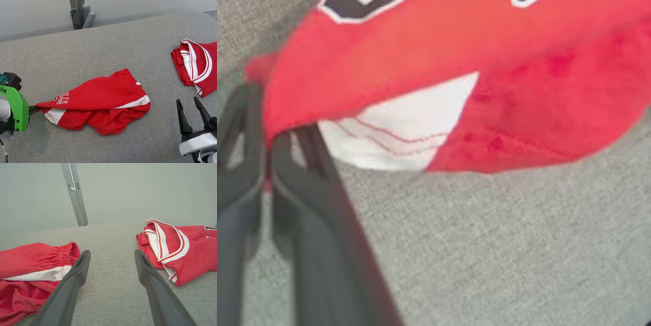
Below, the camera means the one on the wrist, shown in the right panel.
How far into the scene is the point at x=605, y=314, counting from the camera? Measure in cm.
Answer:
That's 24.5 cm.
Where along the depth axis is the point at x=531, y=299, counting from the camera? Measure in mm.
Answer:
Maybe 222 mm.
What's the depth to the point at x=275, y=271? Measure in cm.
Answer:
Roughly 16.2 cm from the viewpoint.
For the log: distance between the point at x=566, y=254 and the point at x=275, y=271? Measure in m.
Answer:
It's about 0.113 m.
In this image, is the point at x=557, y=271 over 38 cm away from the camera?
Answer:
no
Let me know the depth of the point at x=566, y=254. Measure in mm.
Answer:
Somewhere near 228 mm.
